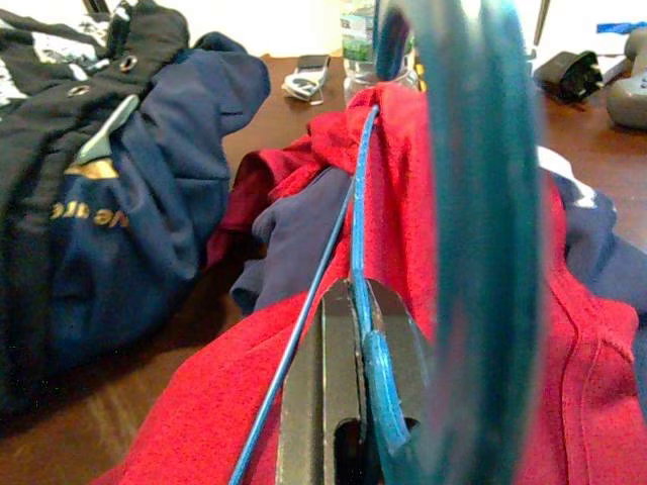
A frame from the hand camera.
The segment joining the spot at [145, 265] and the hook at pixel [474, 201] has a length of twenty-one centimetres.
When the spot at [389, 202] and the hook at pixel [474, 201] are compared by camera distance, the farther is the spot at [389, 202].
Between the spot at [133, 113] and the spot at [389, 202], the distance is seventeen centimetres.
Measured point to point, the spot at [127, 329] and the spot at [255, 398] are thirteen centimetres apart.
The estimated distance from the spot at [29, 296] to the spot at [393, 148] is seventeen centimetres.
